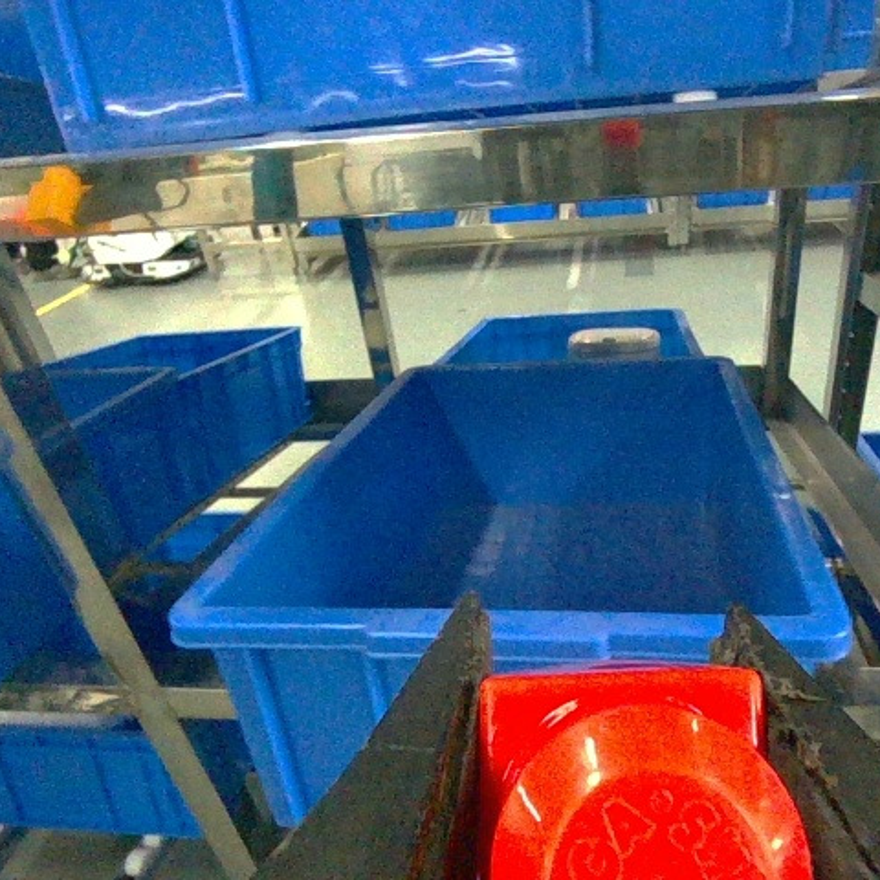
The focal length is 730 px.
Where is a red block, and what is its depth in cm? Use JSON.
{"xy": [624, 780], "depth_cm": 6.6}
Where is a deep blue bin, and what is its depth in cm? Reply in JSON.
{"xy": [541, 495], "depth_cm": 84.0}
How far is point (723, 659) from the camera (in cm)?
9.4
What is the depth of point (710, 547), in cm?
72.4
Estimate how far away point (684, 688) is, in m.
0.078
